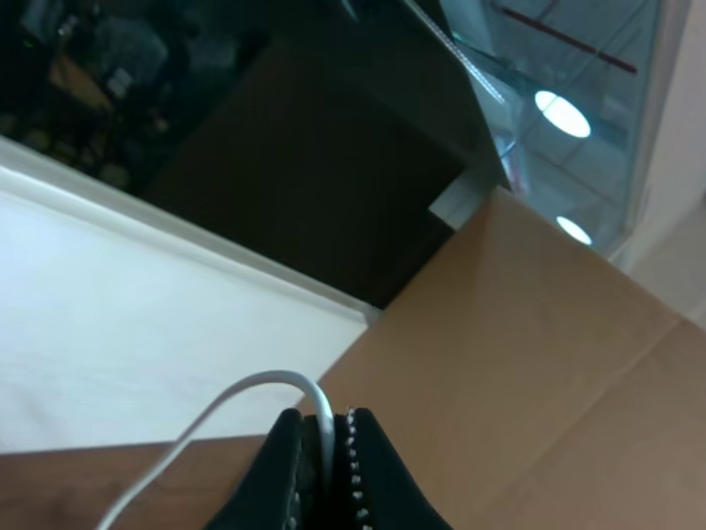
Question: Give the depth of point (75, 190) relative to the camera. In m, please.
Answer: The depth is 0.446 m.

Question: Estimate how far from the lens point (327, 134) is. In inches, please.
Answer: Around 29.6 in.

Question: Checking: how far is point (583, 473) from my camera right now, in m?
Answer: Roughly 0.837 m from the viewpoint.

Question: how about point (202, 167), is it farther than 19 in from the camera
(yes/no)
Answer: Yes.

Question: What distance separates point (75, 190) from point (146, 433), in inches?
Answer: About 19.5 in apart.

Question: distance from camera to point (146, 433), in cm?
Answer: Looks like 78.3 cm.

